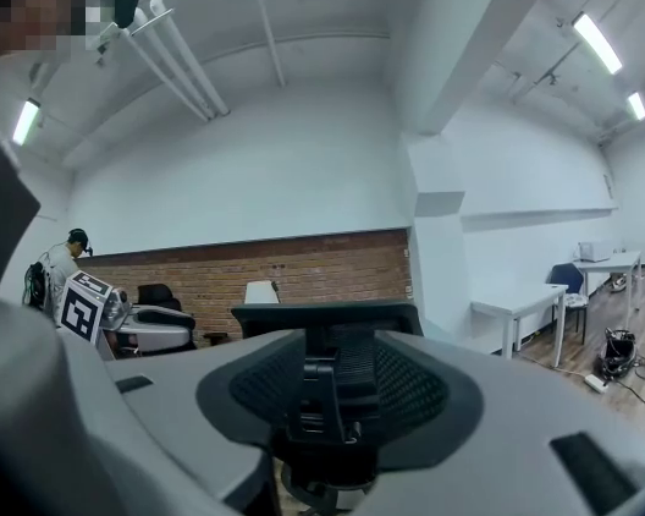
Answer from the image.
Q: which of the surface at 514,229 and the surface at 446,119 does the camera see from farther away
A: surface at 514,229
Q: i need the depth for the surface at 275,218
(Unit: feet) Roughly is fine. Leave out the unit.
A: 4
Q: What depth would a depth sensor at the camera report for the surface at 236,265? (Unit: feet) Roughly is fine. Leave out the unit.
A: 5
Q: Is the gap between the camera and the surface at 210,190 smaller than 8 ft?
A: Yes.
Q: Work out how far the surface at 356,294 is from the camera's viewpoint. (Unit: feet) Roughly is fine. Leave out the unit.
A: 5
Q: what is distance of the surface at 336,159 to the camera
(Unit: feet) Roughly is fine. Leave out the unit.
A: 4
